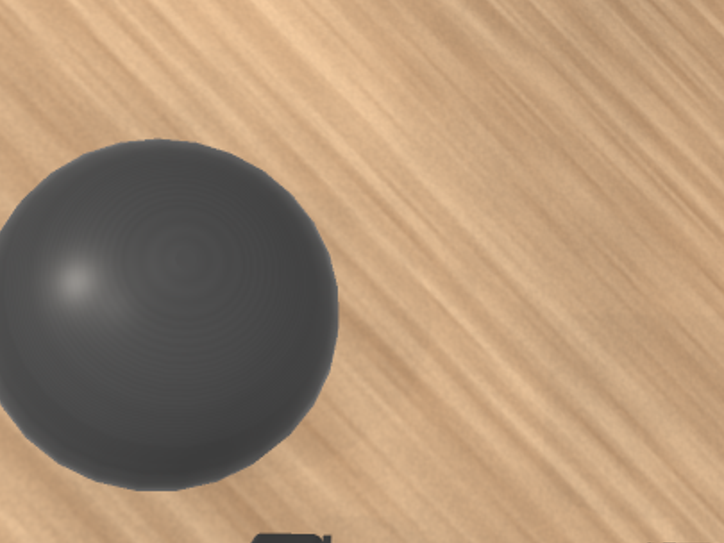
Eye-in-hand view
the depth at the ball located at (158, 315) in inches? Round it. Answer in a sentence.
It's 4 inches away.
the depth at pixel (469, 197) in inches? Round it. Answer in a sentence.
It's 6 inches away.
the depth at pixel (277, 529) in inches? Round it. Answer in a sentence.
It's 5 inches away.
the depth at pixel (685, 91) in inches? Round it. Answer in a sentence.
It's 7 inches away.
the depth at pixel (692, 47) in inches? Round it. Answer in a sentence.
It's 7 inches away.
